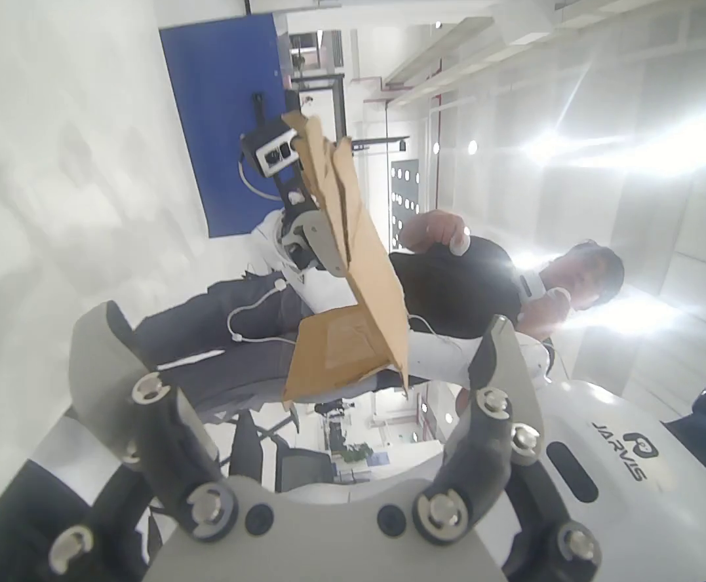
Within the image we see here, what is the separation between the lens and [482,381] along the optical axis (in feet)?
0.328

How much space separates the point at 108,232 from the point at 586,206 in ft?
18.141

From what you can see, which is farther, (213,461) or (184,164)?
(184,164)

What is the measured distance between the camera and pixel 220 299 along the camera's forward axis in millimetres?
950

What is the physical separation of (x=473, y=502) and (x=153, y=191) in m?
0.499

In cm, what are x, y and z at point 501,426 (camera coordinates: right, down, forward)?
(3.7, 3.3, 7.8)

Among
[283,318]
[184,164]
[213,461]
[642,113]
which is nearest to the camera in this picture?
[213,461]

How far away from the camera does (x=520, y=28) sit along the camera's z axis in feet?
15.129

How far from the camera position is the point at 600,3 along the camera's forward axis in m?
3.775

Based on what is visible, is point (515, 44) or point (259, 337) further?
point (515, 44)

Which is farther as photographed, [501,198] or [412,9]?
[501,198]

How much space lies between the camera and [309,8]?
448.6 cm

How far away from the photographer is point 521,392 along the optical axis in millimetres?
94

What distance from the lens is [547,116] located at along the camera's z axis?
4.906 metres

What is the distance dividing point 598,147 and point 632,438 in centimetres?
533.4

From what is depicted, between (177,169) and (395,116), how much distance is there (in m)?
7.491

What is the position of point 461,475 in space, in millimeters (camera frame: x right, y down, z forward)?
(23, 40, 67)

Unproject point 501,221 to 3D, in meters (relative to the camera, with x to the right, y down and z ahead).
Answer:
(2.677, -1.260, 5.889)

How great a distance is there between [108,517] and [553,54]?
6.623 meters

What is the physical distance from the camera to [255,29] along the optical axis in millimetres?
565

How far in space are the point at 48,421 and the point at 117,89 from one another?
37.7 cm

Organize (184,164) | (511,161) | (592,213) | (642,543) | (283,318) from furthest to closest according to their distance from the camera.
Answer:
(511,161), (592,213), (283,318), (184,164), (642,543)

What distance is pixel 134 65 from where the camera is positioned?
0.396 metres
